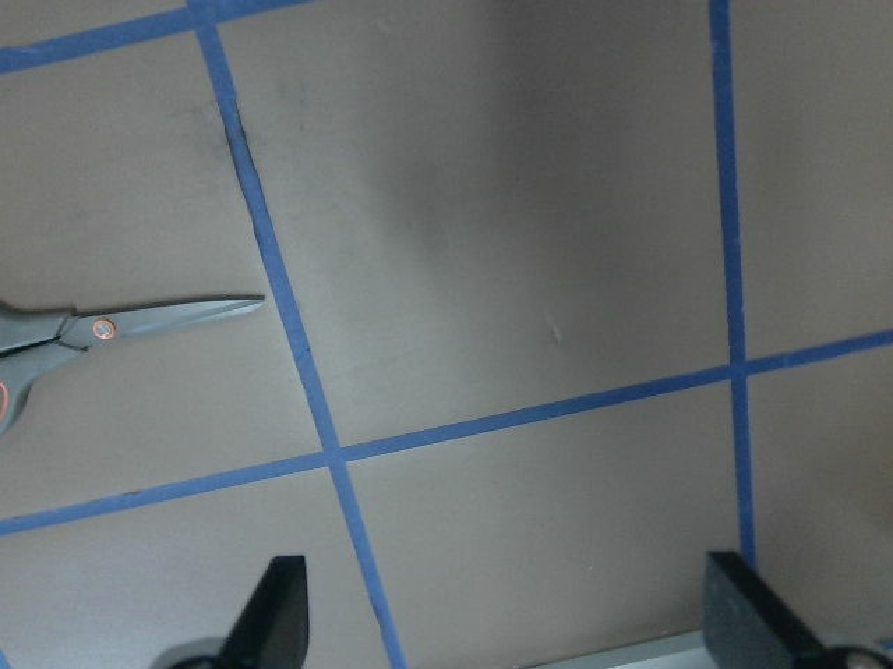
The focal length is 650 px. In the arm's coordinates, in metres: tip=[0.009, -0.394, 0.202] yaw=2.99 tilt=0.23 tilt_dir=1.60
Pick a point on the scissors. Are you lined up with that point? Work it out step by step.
Scissors: pixel (38, 340)
Where the gripper would land: (457, 321)
Error right in the image ≈ -0.217 m
Error up in the image ≈ -0.002 m
Image right, in the arm's axes = (cos(yaw), sin(yaw)) = (cos(2.99), sin(2.99)) = (-0.989, 0.151)
Image up, in the arm's axes = (-sin(yaw), cos(yaw)) = (-0.151, -0.989)
Move = error right · image right + error up · image up = -0.217 · (-0.989, 0.151) + (-0.002) · (-0.151, -0.989) = (0.215, -0.031) m
New position = tip + move = (0.009, -0.394) + (0.215, -0.031) = (0.224, -0.425) m
Length of the move = √(0.215² + (-0.031)²) = 0.217 m
Lined up (within 0.02 m)? 0.217 ≥ 0.02, so no
